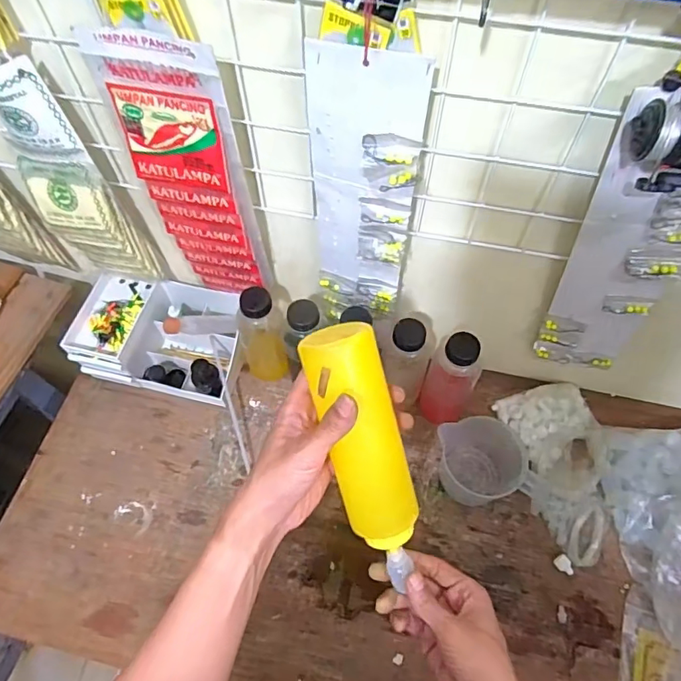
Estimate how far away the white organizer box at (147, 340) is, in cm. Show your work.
Opposite edges: (74, 318), (238, 356)
Real size ≈ 25.9 cm
Size in pixels = √((238 − 74)² + (356 − 318)²) = 168 px
Focal length ≈ 510 px
Depth = focal length × real size / size in pixels = 510 × 25.9 / 168 = 78.6 cm
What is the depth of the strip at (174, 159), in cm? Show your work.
Opposite edges: (129, 28), (244, 289)
Real size ≈ 31.1 cm
Size in pixels = √((244 − 129)² + (289 − 28)²) = 285 px
Depth = focal length × real size / size in pixels = 510 × 31.1 / 285 = 55.7 cm
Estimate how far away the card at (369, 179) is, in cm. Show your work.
Opposite edges: (373, 50), (373, 313)
Real size ≈ 27.5 cm
Size in pixels = 313 − 50 = 263 px
Depth = focal length × real size / size in pixels = 510 × 27.5 / 263 = 53.3 cm
